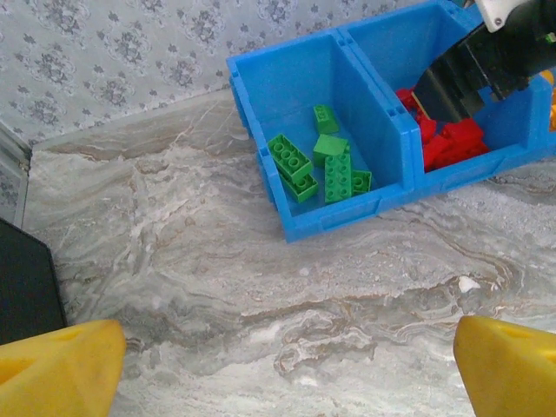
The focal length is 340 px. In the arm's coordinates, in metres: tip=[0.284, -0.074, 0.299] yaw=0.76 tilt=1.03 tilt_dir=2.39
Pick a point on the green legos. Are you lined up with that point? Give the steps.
Green legos: pixel (329, 165)
Where the gripper would land if it went straight down: (317, 405)
Offset right in the image ≈ 0.031 m
Offset up in the image ≈ 0.256 m
Image right, in the arm's axes = (cos(yaw), sin(yaw)) = (cos(0.76), sin(0.76)) = (0.725, 0.689)
Image up, in the arm's axes = (-sin(yaw), cos(yaw)) = (-0.689, 0.725)
Move = offset right · image right + offset up · image up = 0.031 · (0.725, 0.689) + 0.256 · (-0.689, 0.725) = (-0.154, 0.207) m
Target = tip + move = (0.284, -0.074) + (-0.154, 0.207) = (0.130, 0.133) m
Length of the move = √((-0.154)² + 0.207²) = 0.258 m
Lined up (within 0.02 m)? 0.258 ≥ 0.02, so no
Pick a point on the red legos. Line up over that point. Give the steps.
Red legos: pixel (452, 139)
Where the gripper would land if it went straight down: (317, 405)
Offset right in the image ≈ 0.190 m
Offset up in the image ≈ 0.293 m
Image right, in the arm's axes = (cos(yaw), sin(yaw)) = (cos(0.76), sin(0.76)) = (0.725, 0.689)
Image up, in the arm's axes = (-sin(yaw), cos(yaw)) = (-0.689, 0.725)
Move = offset right · image right + offset up · image up = 0.190 · (0.725, 0.689) + 0.293 · (-0.689, 0.725) = (-0.064, 0.343) m
Target = tip + move = (0.284, -0.074) + (-0.064, 0.343) = (0.220, 0.269) m
Length of the move = √((-0.064)² + 0.343²) = 0.349 m
Lined up before moving (within 0.02 m)? 0.349 ≥ 0.02, so no
